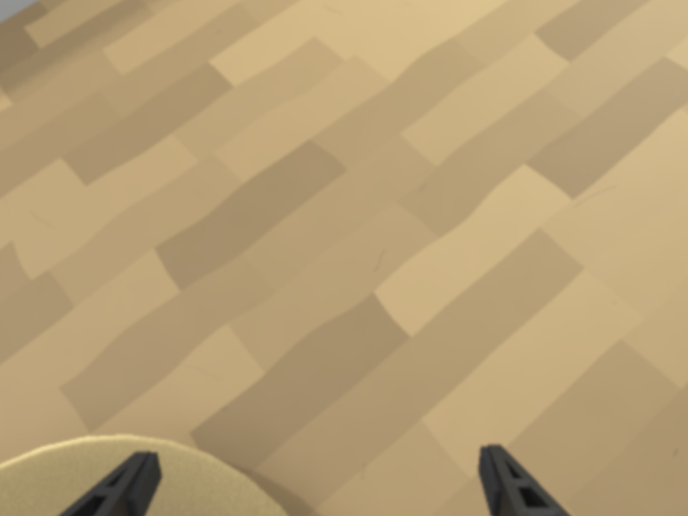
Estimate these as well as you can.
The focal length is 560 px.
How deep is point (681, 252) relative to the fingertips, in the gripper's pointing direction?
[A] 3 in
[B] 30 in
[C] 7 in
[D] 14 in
[C]
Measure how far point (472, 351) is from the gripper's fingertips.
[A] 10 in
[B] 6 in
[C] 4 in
[B]
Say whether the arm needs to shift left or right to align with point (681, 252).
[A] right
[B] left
[A]
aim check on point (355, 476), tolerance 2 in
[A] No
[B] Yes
[A]
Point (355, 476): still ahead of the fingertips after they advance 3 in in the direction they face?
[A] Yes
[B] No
[A]
